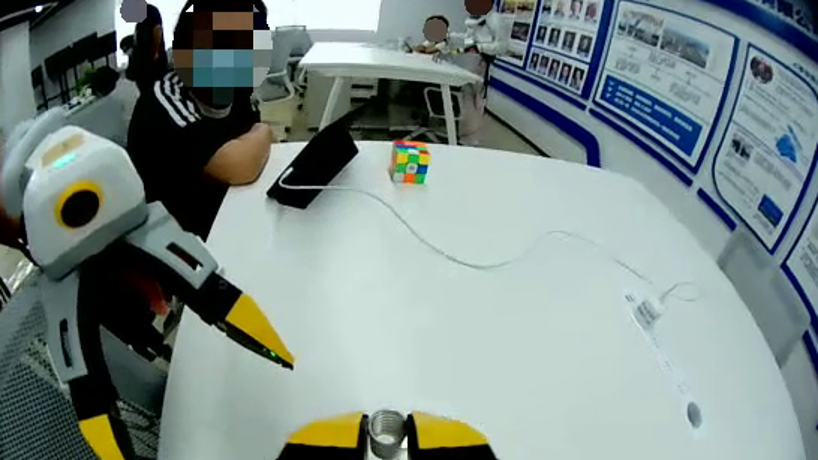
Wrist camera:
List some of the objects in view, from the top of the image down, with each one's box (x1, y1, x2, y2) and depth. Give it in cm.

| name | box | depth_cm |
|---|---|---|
| white table | [300, 42, 481, 145] | 159.9 |
| white office chair | [406, 87, 461, 142] | 199.4 |
| black tablet | [267, 112, 358, 208] | 50.7 |
| colorful rubik's cube | [390, 141, 430, 184] | 49.6 |

